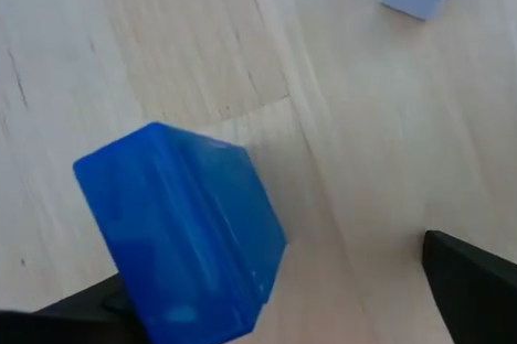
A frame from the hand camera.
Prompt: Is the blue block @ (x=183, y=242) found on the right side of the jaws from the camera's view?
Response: No

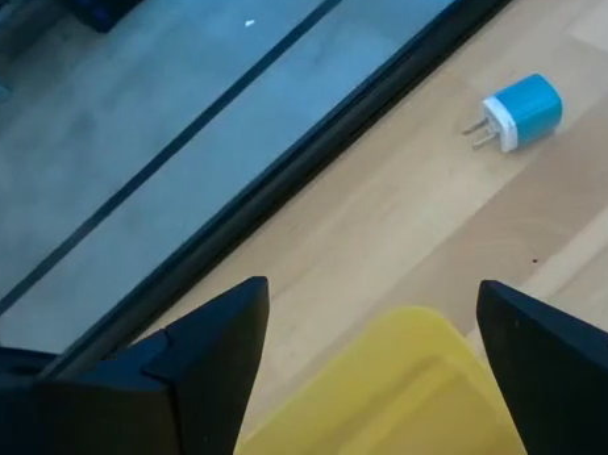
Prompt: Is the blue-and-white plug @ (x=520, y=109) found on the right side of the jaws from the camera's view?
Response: Yes

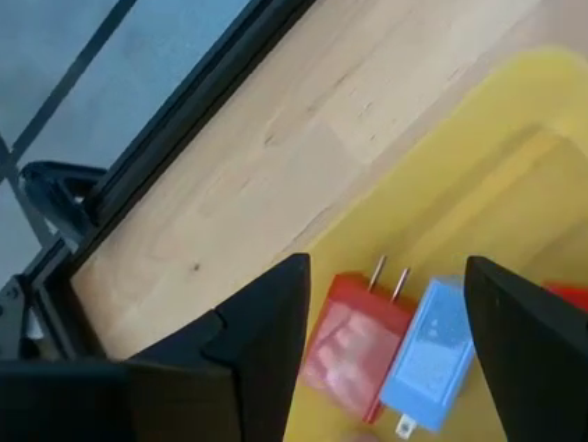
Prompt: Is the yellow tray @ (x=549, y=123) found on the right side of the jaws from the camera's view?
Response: Yes

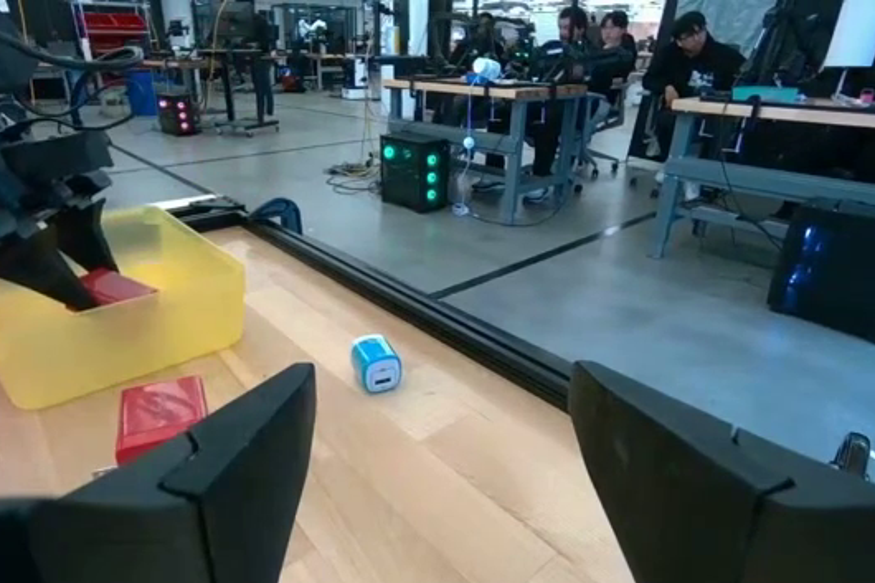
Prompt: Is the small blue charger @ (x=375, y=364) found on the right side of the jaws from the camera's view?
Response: No

